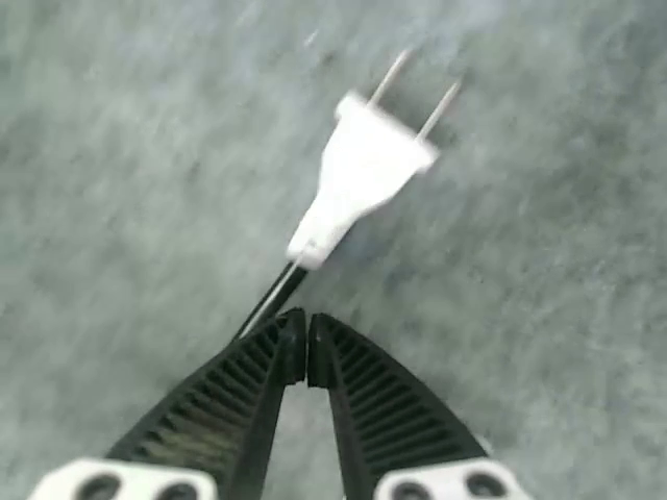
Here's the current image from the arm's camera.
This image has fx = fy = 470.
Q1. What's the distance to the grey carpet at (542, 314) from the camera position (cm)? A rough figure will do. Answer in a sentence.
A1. From the lens, the grey carpet at (542, 314) is about 12 cm away.

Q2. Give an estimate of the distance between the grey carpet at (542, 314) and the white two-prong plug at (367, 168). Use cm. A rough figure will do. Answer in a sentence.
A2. Measured point to point, the grey carpet at (542, 314) and the white two-prong plug at (367, 168) are 6 cm apart.

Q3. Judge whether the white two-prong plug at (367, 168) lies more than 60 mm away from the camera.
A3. yes

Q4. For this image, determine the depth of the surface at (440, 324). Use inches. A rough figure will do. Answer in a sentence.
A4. The surface at (440, 324) sits 5 in from the camera.

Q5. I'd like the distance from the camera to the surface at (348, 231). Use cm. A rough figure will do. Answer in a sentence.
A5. The surface at (348, 231) sits 12 cm from the camera.

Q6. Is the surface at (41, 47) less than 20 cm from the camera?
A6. yes

